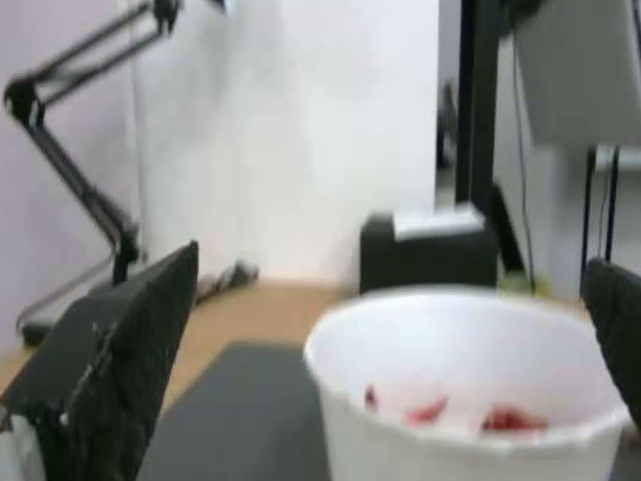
> I'm trying to figure out if the spot at 498,4 or the spot at 142,402 is closer to the camera. Which?
spot at 142,402
> Where along the depth axis is the spot at 469,146, counting from the camera (inches)? A rough figure will do.
37
> Camera-wise, the spot at 352,383 or the spot at 561,83, which is closer?
spot at 352,383
> I want to know how far the spot at 142,402 is from the spot at 321,142. (Unit: inches) A rough figure will do.
30
> How far does the spot at 25,115 lie from the point of view of this shot (inches)? A rough figure will do.
29
> How far are the spot at 561,83 and the spot at 25,115 from each other (inches)? A rough figure will do.
66
